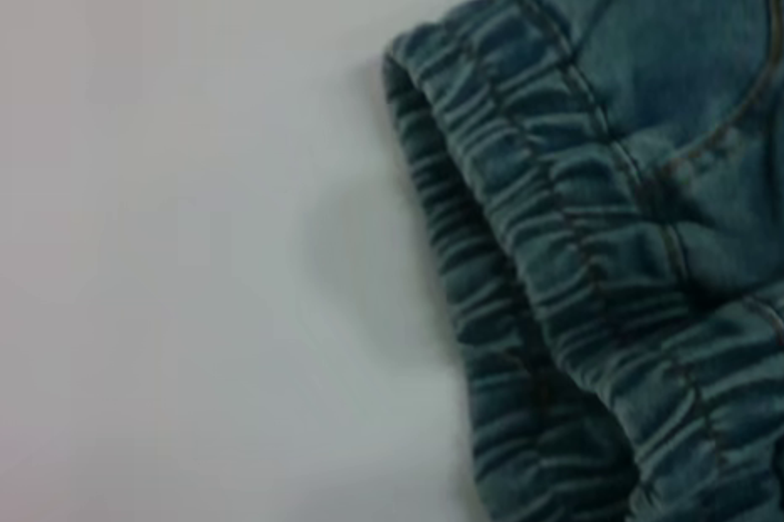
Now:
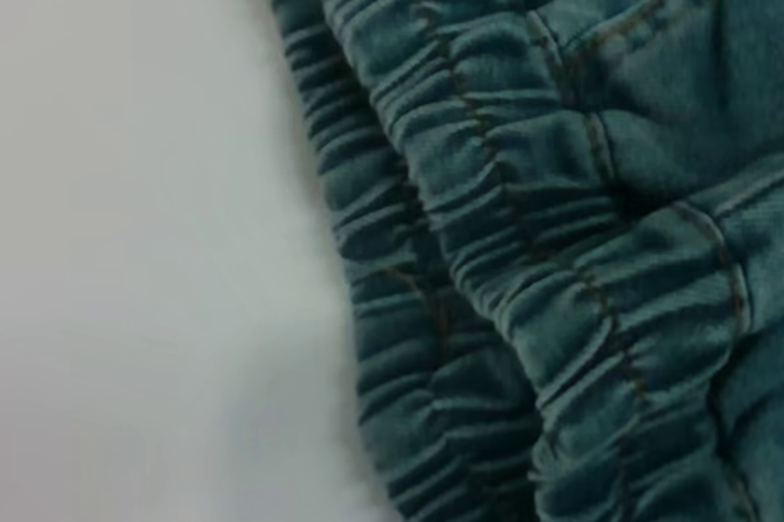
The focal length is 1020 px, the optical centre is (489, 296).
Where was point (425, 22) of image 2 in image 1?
[528, 151]
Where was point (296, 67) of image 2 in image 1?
[420, 188]
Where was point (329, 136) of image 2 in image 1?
[449, 243]
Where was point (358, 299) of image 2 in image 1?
[473, 376]
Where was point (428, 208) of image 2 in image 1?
[534, 302]
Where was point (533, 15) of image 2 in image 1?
[616, 146]
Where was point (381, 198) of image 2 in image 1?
[493, 293]
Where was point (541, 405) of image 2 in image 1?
[638, 459]
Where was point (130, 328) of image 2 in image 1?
[284, 400]
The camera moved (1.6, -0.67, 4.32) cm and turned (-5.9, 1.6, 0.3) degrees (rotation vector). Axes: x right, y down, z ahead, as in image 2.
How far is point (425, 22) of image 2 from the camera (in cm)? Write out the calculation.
In image 1: (528, 151)
Lens distortion: small
Without the rotation = (528, 151) rotated by (5.9, -1.6, -0.3) degrees = (499, 42)
Shift in x = 499 - 425 = 74 px
Pixels from centre = 499 - 489 = 10 px
Depth = (focal length * move right - pixels from centre * move ahead) / shift = (1020 * 1.6 - 10 * 4.32) / 74 = (1632 - 43.2) / 74 = 1588.8 / 74 = 21.5 cm
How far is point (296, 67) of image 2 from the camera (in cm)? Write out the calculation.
In image 1: (420, 188)
Lens distortion: small
Without the rotation = (420, 188) rotated by (5.9, -1.6, -0.3) degrees = (389, 80)
Shift in x = 389 - 296 = 93 px
Pixels from centre = 389 - 489 = -100 px
Depth = (focal length * move right - pixels from centre * move ahead) / shift = (1020 * 1.6 - (-100) * 4.32) / 93 = (1632 - (-432)) / 93 = 2064 / 93 = 22.2 cm
